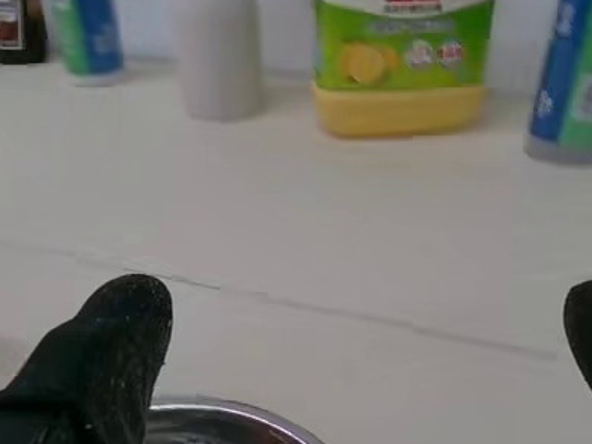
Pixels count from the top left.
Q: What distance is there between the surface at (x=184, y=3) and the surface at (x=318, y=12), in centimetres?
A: about 12 cm
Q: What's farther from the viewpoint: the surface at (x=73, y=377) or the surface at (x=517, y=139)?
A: the surface at (x=517, y=139)
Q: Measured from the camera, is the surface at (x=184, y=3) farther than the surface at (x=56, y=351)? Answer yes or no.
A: yes
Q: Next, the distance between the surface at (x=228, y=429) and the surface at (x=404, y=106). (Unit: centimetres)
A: about 35 cm
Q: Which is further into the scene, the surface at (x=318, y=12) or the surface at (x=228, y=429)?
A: the surface at (x=318, y=12)
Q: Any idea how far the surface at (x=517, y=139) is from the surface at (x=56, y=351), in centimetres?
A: about 50 cm
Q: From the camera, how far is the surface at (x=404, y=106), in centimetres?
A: about 49 cm
